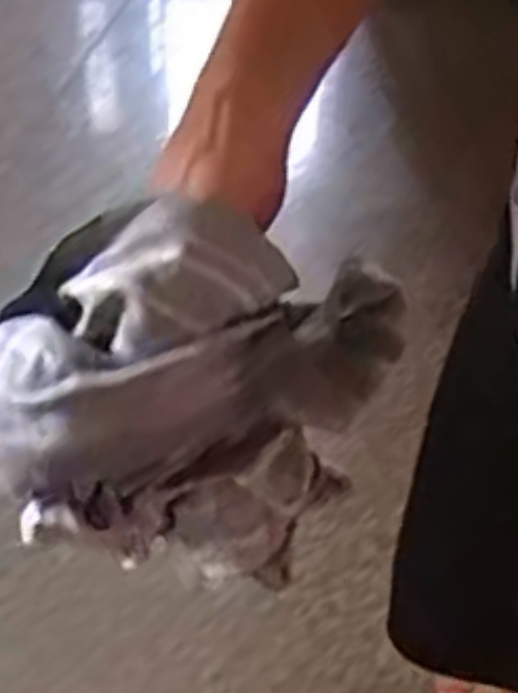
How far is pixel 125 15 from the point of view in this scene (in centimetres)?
179.6

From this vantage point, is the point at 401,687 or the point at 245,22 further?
the point at 401,687

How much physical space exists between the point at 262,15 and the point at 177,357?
128 millimetres

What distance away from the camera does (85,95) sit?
167.6cm

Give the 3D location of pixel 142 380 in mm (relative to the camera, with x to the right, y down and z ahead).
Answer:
(-41, 12, 414)

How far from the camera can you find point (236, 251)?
0.440 meters

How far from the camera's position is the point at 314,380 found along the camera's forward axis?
17.62 inches

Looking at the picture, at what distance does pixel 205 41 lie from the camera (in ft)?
6.037

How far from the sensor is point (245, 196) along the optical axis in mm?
444

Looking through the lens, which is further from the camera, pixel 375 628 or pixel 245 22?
pixel 375 628

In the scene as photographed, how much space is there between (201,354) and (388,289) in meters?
0.089

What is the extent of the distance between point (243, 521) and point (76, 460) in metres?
0.101

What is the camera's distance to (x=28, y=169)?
1.573m

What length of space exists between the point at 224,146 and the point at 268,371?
0.268ft

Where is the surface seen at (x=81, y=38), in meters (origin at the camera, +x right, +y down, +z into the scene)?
(-0.252, -0.428, 1.732)

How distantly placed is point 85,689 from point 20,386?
875 mm

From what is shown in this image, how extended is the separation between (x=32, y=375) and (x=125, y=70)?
1.396m

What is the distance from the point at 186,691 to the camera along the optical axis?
1.214 m

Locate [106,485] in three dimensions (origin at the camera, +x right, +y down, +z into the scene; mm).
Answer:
(-55, 49, 421)

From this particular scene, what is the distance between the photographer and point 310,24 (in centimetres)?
45.4
